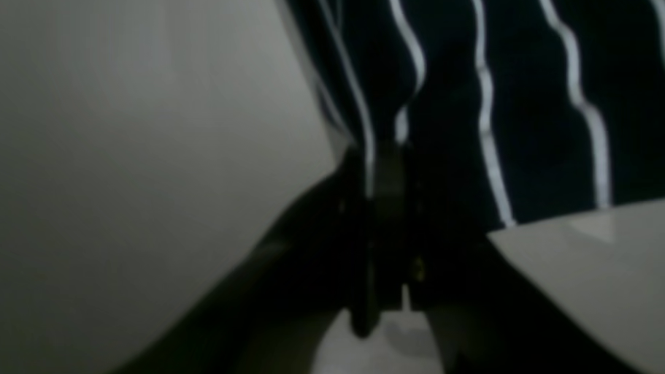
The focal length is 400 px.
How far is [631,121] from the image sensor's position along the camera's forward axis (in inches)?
5.97

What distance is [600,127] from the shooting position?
0.15 meters

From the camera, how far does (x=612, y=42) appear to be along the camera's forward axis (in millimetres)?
148

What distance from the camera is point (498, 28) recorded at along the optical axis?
0.500ft

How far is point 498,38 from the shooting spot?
0.15 metres

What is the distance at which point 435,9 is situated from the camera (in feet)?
0.51
